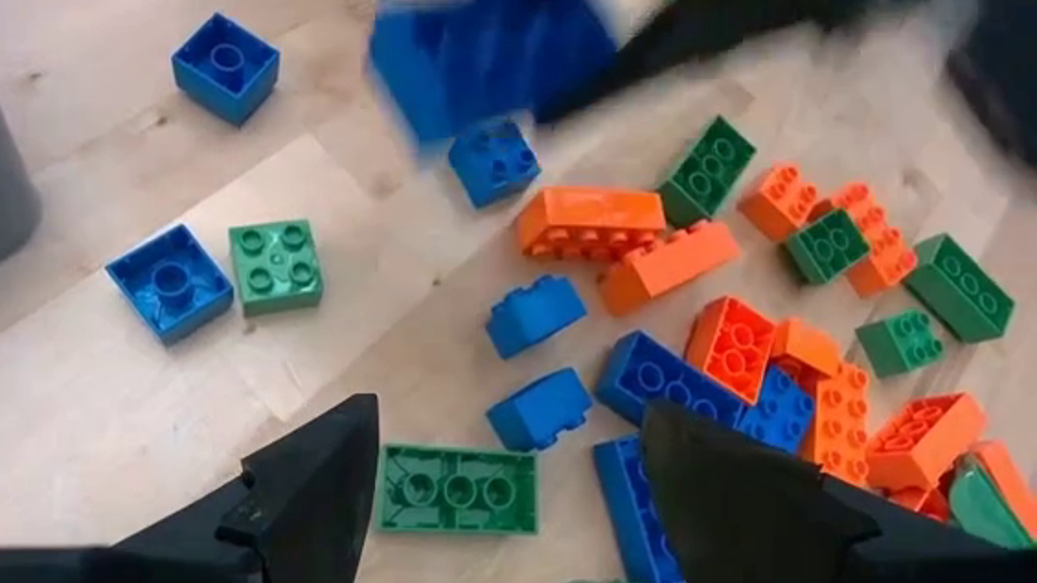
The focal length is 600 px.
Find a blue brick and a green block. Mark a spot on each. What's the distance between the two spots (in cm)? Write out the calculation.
Blue brick: at (177, 287), depth ≈ 23.0 cm
Green block: at (455, 490), depth ≈ 23.8 cm
Difference across the image ≈ 13.4 cm
Depth difference = 23.8 − 23.0 = 0.8 cm
Distance = √(difference across the image² + depth difference²) = √(13.4² + 0.8²) = 13.4 cm
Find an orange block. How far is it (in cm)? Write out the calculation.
Pixel: (581, 221)
Edge pixels: (517, 220), (664, 226)
Apparent size = √((664 − 517)² + (226 − 220)²) = 147 px
True size ≈ 7.2 cm
Distance from the camera = focal length × true size / apparent size = 600 × 7.2 / 147 = 29.4 cm
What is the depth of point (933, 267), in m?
0.354
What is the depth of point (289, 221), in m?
0.245
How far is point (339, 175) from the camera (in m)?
0.276
